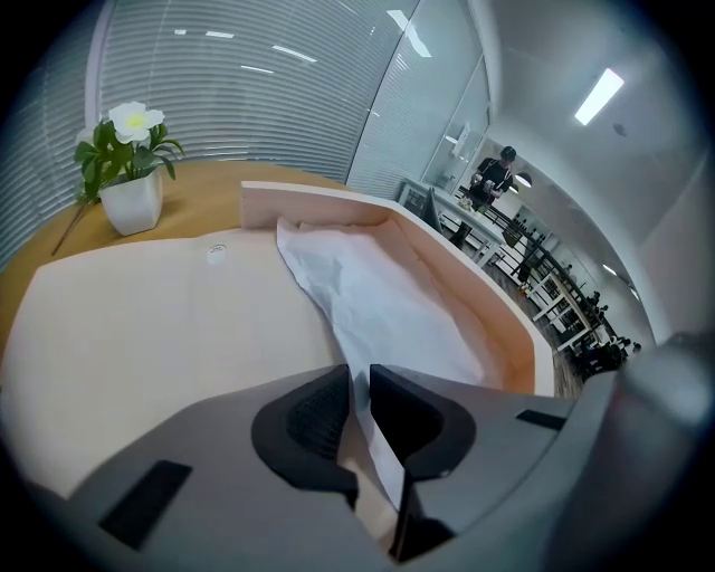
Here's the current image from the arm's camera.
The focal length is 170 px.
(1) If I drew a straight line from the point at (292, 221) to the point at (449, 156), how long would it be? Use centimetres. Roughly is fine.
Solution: approx. 265 centimetres
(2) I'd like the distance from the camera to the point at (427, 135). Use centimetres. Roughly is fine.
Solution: approx. 114 centimetres
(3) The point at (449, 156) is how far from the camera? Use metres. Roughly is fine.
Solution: approx. 1.77 metres
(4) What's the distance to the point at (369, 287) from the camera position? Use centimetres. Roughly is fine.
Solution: approx. 15 centimetres
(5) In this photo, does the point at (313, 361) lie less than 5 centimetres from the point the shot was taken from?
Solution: no
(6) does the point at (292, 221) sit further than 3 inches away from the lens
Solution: yes
